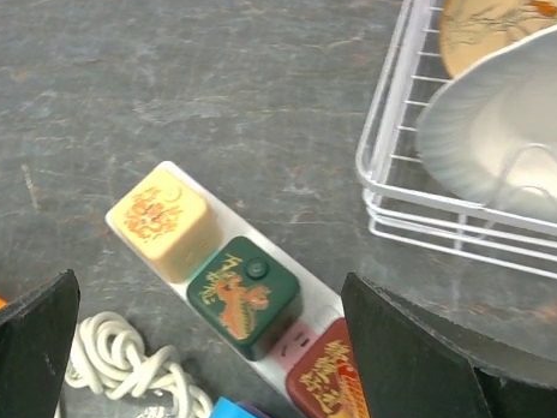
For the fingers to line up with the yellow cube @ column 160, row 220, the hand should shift 0.036 m to the left.
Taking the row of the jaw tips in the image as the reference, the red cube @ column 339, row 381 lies below it.
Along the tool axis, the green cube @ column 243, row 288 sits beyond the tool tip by 0.075 m.
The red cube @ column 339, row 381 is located 0.143 m from the end effector's fingertips.
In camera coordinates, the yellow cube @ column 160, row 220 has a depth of 0.324 m.
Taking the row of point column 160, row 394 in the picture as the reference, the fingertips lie above it.
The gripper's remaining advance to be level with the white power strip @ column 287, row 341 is 0.066 m.
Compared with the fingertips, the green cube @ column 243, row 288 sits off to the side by 0.019 m to the right.
